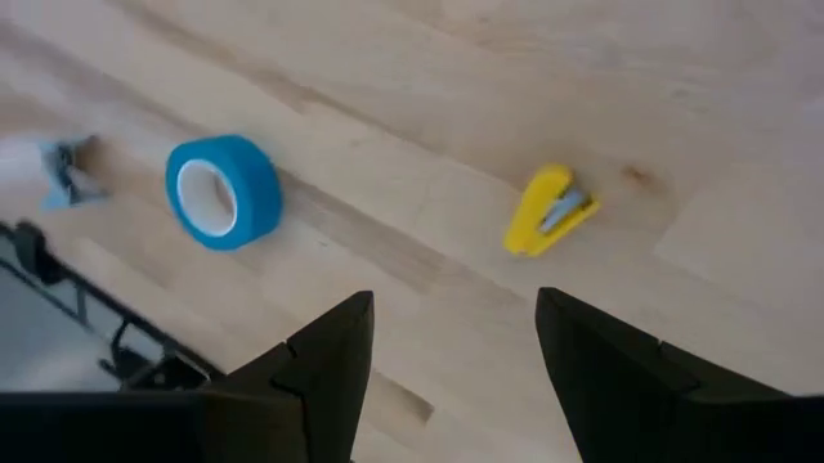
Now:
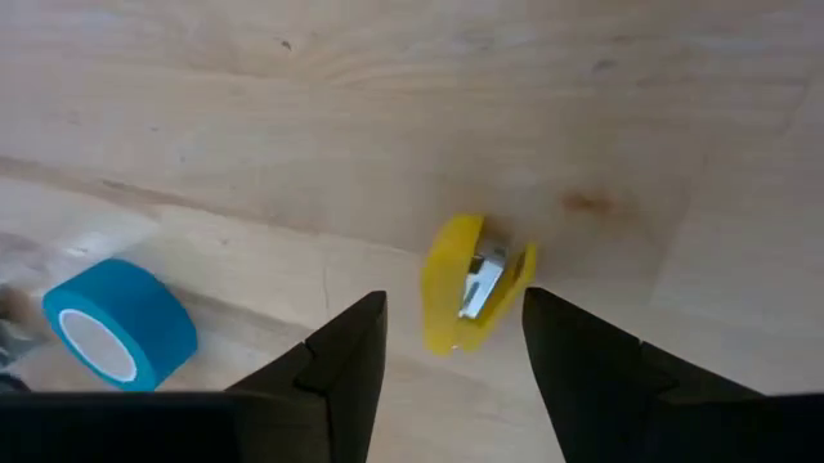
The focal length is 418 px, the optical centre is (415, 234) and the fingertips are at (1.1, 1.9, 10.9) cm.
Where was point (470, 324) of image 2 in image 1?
[540, 235]
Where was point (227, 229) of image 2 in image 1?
[362, 134]
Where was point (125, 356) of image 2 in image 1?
[230, 212]
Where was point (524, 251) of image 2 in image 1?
[587, 196]
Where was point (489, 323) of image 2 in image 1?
[552, 238]
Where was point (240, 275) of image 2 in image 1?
[352, 173]
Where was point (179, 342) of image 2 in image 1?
[272, 215]
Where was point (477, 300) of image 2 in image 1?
[550, 220]
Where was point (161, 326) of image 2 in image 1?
[263, 198]
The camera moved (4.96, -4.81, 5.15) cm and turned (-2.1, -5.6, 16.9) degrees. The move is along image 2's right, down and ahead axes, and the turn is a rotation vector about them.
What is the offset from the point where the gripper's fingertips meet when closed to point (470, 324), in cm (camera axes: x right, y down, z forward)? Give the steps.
In image 1: (540, 235)
Lens distortion: small
Corrected for the turn = (540, 235) rotated by (2.1, 5.6, -16.9) degrees = (578, 176)
Shift in y = 176 − 324 = -148 px
Pixels from centre = 176 − 234 = -58 px
Depth = (focal length × move down − pixels from centre × move ahead) ÷ shift = (418 × (-4.81) − (-58) × 5.15) ÷ (-148) = (-2010.58 − (-298.7)) ÷ (-148) = -1711.88 ÷ (-148) = 11.6 cm
Right of the camera = (x − centre x) × depth ÷ focal length = (470 − 415) × 11.6 ÷ 418 = 1.5 cm
Down from the camera = (y − centre y) × depth ÷ focal length = (324 − 234) × 11.6 ÷ 418 = 2.5 cm
From the fingertips = (right, down, depth) − fingertips = (1.5, 2.5, 11.6) − (1.1, 1.9, 10.9) = (0.4, 0.6, 0.7) cm
Between the fingers? yes
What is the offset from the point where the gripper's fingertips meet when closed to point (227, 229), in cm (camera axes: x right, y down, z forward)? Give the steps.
In image 1: (362, 134)
Lens distortion: small
Corrected for the turn = (362, 134) rotated by (2.1, 5.6, -16.9) degrees = (373, 133)
Shift in x = 373 − 227 = 146 px
Pixels from centre = 373 − 415 = -42 px
Depth = (focal length × move right − pixels from centre × move ahead) ÷ shift = (418 × 4.96 − (-42) × 5.15) ÷ 146 = (2073.28 − (-216.3)) ÷ 146 = 2289.58 ÷ 146 = 15.7 cm
Right of the camera = (x − centre x) × depth ÷ focal length = (227 − 415) × 15.7 ÷ 418 = -7.1 cm
Down from the camera = (y − centre y) × depth ÷ focal length = (229 − 234) × 15.7 ÷ 418 = -0.2 cm
From the fingertips = (right, down, depth) − fingertips = (-7.1, -0.2, 15.7) − (1.1, 1.9, 10.9) = (-8.2, -2.1, 4.8) cm
Between the fingers? no
